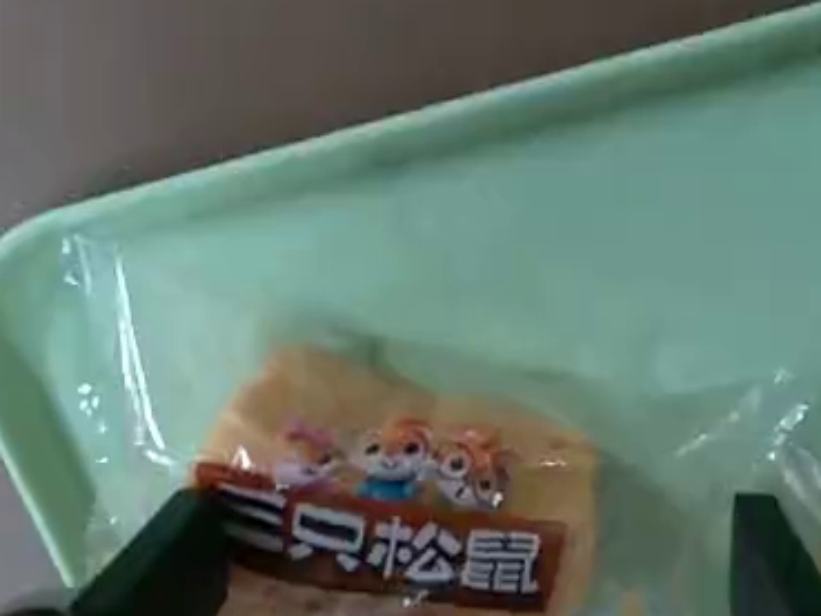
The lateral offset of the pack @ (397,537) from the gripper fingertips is 1.3 centimetres to the left.
